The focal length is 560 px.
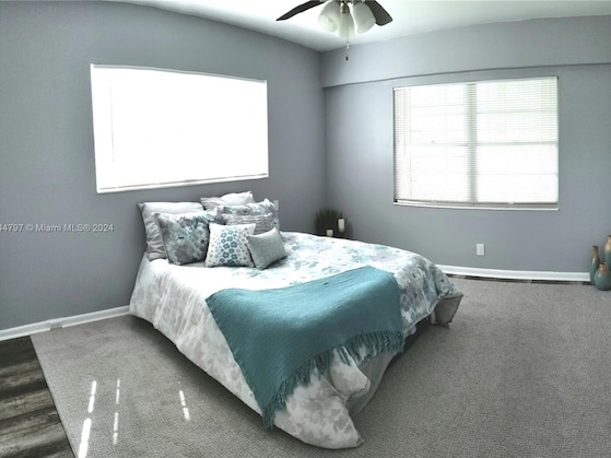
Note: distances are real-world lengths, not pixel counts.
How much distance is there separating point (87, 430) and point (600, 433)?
243cm

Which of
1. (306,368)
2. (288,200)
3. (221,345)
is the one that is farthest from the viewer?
(288,200)

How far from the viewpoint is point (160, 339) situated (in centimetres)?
394

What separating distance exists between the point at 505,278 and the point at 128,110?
146 inches

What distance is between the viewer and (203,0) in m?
4.34

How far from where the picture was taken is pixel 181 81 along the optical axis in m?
4.86

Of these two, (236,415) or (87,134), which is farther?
(87,134)

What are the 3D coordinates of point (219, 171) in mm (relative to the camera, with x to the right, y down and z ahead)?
(-806, -541, 5279)

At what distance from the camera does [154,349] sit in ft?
12.3

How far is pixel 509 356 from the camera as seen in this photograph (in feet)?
11.4

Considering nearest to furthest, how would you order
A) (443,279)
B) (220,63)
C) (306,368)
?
(306,368) → (443,279) → (220,63)

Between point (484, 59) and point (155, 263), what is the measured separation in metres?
3.47

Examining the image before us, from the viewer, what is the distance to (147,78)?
461cm

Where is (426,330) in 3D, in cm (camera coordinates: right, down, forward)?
(86, 72, 396)

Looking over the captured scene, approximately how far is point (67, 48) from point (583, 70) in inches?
168

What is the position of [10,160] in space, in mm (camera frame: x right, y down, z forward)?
(-2004, -468, 3885)

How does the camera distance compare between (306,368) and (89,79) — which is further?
(89,79)

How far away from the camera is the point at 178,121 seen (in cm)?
489

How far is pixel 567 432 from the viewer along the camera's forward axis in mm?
2575

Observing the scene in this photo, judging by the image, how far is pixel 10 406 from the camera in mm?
3007

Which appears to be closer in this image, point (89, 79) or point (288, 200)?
point (89, 79)

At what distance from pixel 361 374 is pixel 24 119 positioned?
2.91 metres

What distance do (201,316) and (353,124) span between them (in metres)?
3.50
